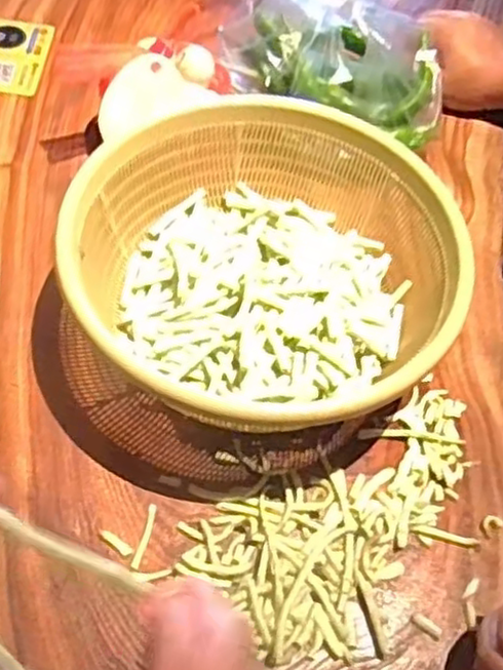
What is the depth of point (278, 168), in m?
0.544
